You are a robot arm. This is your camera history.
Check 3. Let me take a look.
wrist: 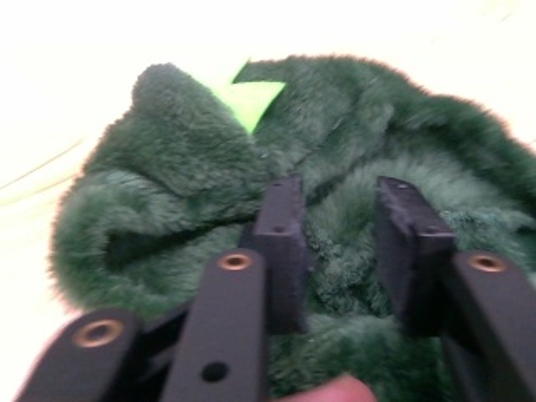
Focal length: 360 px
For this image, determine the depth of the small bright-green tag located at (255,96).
4.0 inches
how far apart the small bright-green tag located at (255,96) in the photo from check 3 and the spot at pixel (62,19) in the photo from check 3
4.2 inches
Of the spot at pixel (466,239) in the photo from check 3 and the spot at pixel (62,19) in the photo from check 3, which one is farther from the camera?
the spot at pixel (62,19) in the photo from check 3
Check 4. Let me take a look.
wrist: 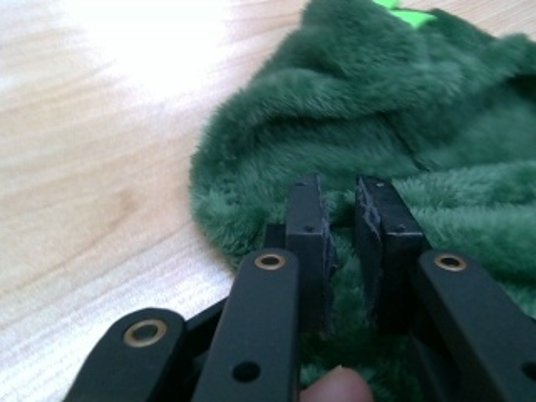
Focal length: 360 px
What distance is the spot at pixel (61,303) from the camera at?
4.0 inches
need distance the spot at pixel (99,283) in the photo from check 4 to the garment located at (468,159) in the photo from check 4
4.6 inches
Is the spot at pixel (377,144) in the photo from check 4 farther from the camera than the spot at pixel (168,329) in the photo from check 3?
yes
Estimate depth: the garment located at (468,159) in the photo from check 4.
4.4 inches
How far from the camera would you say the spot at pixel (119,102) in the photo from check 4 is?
5.2 inches
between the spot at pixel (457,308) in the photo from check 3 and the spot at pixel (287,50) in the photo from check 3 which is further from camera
the spot at pixel (287,50) in the photo from check 3
